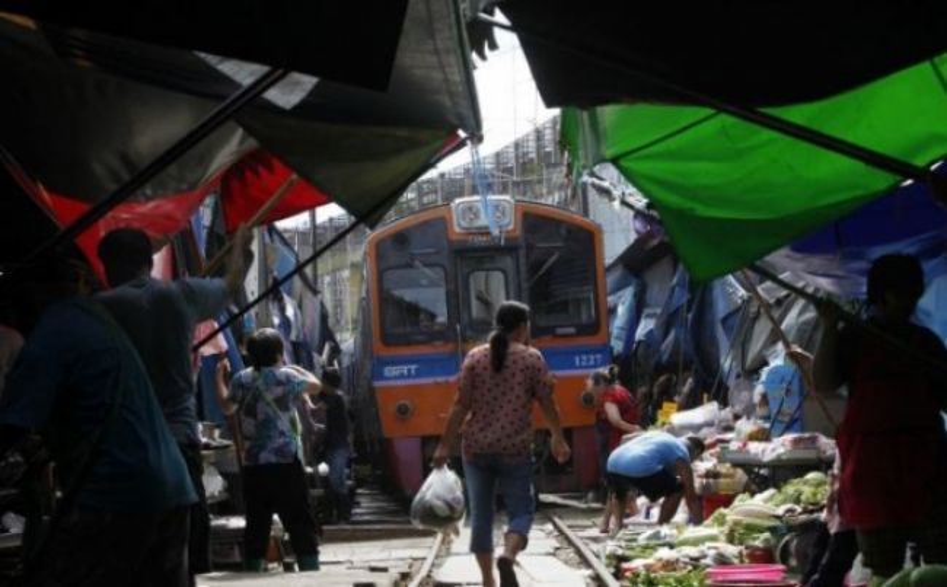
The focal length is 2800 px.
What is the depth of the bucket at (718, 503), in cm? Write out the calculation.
Opposite edges: (702, 515), (736, 494)
Physical size ≈ 33.7 cm
Size in pixels = √((736 − 702)² + (515 − 494)²) = 40 px
Distance = focal length × physical size ÷ size in pixels = 2800 × 33.7 ÷ 40 = 2359.0 cm
